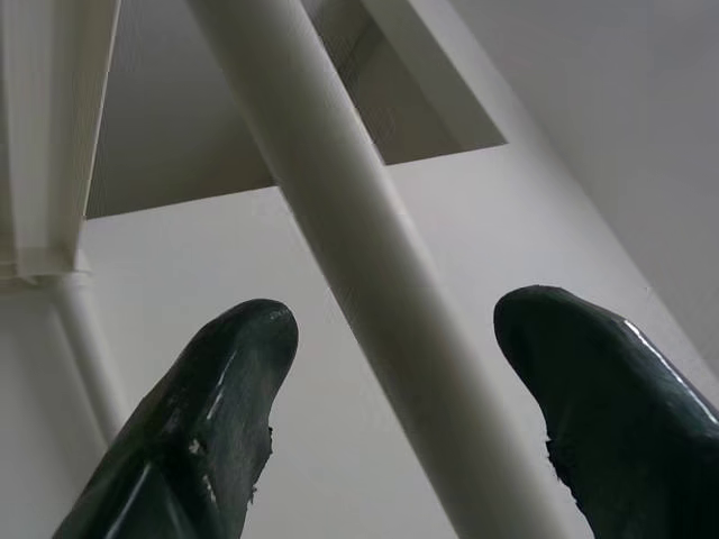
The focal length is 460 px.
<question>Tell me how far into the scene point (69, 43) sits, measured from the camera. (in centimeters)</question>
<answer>It's roughly 27.9cm from the lens.</answer>
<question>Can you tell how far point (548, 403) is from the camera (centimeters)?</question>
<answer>The depth is 8.3cm.</answer>
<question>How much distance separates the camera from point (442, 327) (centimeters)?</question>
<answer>Approximately 8.9cm.</answer>
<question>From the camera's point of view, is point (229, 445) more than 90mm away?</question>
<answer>no</answer>
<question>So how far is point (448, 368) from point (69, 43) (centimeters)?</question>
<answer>roughly 31.2cm</answer>
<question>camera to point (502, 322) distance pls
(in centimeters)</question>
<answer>Its depth is about 9.0cm.</answer>
